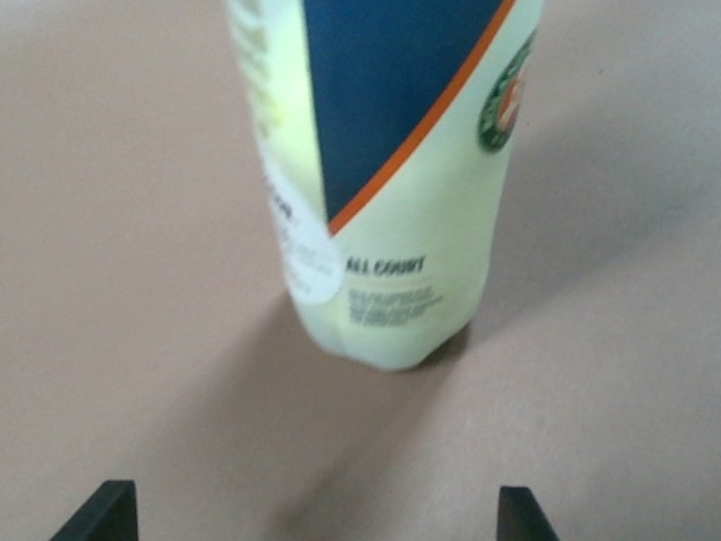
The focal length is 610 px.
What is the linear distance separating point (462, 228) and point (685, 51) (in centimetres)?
25.8

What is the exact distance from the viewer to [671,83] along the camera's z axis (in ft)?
1.07

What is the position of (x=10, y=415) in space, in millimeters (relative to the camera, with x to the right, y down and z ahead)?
(-133, 55, 228)

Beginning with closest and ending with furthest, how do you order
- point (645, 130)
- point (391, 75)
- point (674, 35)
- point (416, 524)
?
point (391, 75) < point (416, 524) < point (645, 130) < point (674, 35)

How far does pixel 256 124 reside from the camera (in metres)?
0.15

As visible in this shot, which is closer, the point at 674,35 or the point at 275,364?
the point at 275,364

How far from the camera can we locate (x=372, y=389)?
22.8 cm

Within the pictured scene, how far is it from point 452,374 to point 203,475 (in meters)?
0.10

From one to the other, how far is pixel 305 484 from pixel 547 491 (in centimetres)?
8.2

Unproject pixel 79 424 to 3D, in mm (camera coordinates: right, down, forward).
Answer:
(-104, 57, 225)

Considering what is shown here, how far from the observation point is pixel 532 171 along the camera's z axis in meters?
0.29

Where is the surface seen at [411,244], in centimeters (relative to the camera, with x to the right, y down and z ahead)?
(1.3, -0.7, 16.1)

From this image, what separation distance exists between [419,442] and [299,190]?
10.8 cm

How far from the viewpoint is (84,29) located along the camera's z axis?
37.8 cm

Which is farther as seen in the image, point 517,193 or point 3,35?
point 3,35

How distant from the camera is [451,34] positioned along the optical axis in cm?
11.4

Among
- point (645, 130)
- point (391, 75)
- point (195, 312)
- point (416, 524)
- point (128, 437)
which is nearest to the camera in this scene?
point (391, 75)

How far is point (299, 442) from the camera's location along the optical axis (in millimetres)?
217

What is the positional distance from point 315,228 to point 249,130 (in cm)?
17.2

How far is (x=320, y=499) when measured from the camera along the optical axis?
205 millimetres

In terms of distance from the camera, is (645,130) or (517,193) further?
(645,130)

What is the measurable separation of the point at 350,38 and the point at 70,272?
203 millimetres

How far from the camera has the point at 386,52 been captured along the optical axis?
11.5 cm
